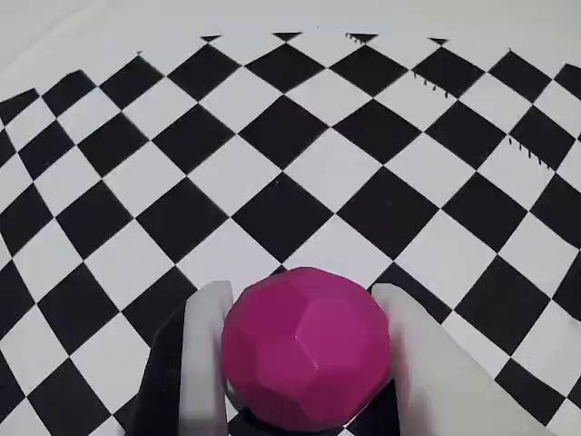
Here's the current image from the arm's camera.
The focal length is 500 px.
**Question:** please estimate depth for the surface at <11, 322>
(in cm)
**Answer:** About 11.4 centimeters.

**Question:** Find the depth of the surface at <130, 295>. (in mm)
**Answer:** About 121 millimeters.

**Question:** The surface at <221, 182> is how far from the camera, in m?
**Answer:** About 0.139 meters.

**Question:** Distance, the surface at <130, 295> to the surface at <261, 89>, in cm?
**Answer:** About 7.8 centimeters.

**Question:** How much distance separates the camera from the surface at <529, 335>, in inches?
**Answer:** About 4.5 inches.

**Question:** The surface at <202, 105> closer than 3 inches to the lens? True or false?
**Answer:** False.

